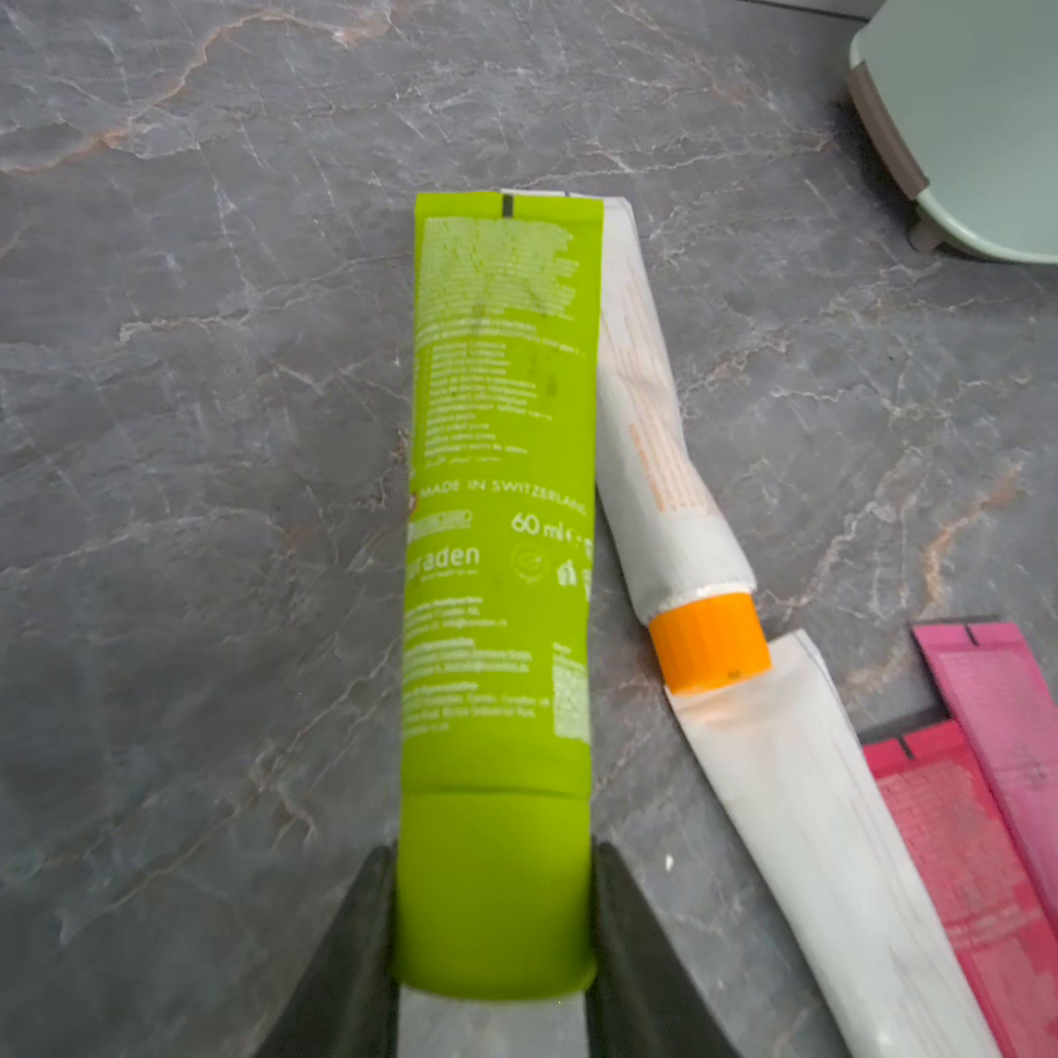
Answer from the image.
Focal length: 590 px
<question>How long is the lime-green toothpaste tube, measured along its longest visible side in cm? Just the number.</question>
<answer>11.2</answer>
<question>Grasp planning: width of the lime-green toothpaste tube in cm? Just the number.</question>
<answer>2.8</answer>
